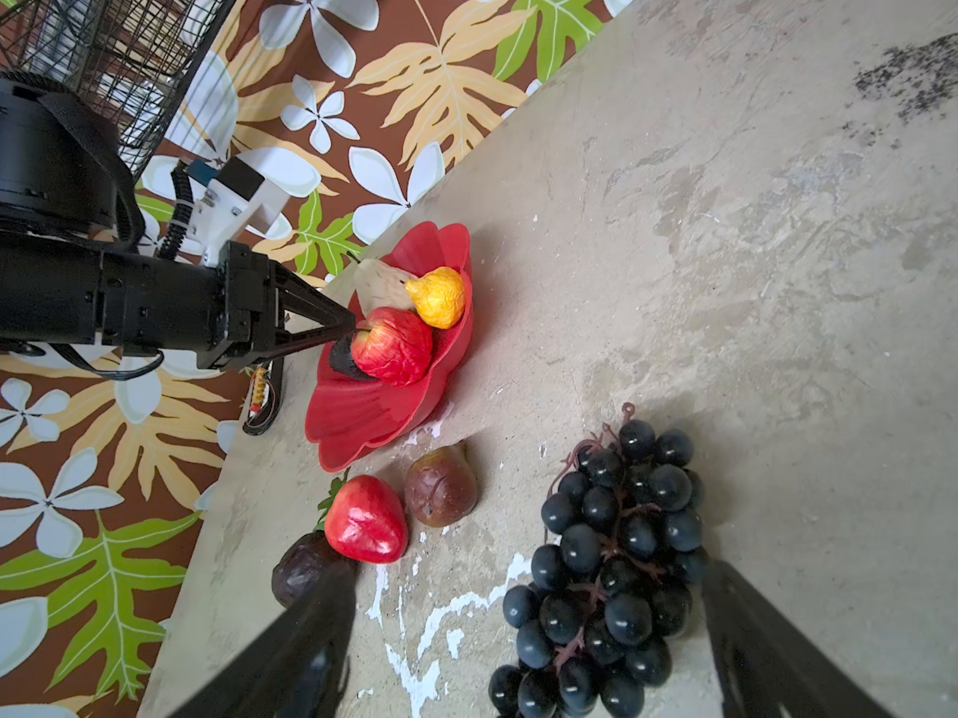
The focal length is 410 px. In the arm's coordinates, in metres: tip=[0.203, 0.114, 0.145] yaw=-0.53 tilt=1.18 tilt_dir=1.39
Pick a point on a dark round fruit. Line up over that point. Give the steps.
Dark round fruit: pixel (627, 609)
Going straight down, the gripper lands at: (686, 610)
Error right in the picture ≈ -0.015 m
Error up in the picture ≈ 0.000 m
Picture right, in the arm's axes = (cos(yaw), sin(yaw)) = (cos(-0.53), sin(-0.53)) = (0.863, -0.506)
Picture up, in the arm's axes = (-sin(yaw), cos(yaw)) = (0.506, 0.863)
Move = error right × picture right + error up × picture up = -0.015 × (0.863, -0.506) + 0.000 × (0.506, 0.863) = (-0.013, 0.008) m
New position = tip + move = (0.203, 0.114) + (-0.013, 0.008) = (0.190, 0.122) m
Distance to move = √((-0.013)² + 0.008²) = 0.015 m
Lined up before moving (within 0.02 m)? 0.015 < 0.02, so yes
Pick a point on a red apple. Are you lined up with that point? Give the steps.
Red apple: pixel (391, 347)
Going straight down, the gripper lands at: (686, 610)
Error right in the picture ≈ -0.215 m
Error up in the picture ≈ 0.200 m
Picture right, in the arm's axes = (cos(yaw), sin(yaw)) = (cos(-0.53), sin(-0.53)) = (0.863, -0.506)
Picture up, in the arm's axes = (-sin(yaw), cos(yaw)) = (0.506, 0.863)
Move = error right × picture right + error up × picture up = -0.215 × (0.863, -0.506) + 0.200 × (0.506, 0.863) = (-0.084, 0.281) m
New position = tip + move = (0.203, 0.114) + (-0.084, 0.281) = (0.119, 0.395) m
Distance to move = √((-0.084)² + 0.281²) = 0.293 m
Lined up (within 0.02 m)? 0.293 ≥ 0.02, so no
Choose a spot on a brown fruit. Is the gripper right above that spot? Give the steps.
Brown fruit: pixel (439, 480)
Going straight down, the gripper lands at: (686, 610)
Error right in the picture ≈ -0.147 m
Error up in the picture ≈ 0.077 m
Picture right, in the arm's axes = (cos(yaw), sin(yaw)) = (cos(-0.53), sin(-0.53)) = (0.863, -0.506)
Picture up, in the arm's axes = (-sin(yaw), cos(yaw)) = (0.506, 0.863)
Move = error right × picture right + error up × picture up = -0.147 × (0.863, -0.506) + 0.077 × (0.506, 0.863) = (-0.088, 0.141) m
New position = tip + move = (0.203, 0.114) + (-0.088, 0.141) = (0.115, 0.255) m
Distance to move = √((-0.088)² + 0.141²) = 0.166 m
Lined up (within 0.02 m)? 0.166 ≥ 0.02, so no
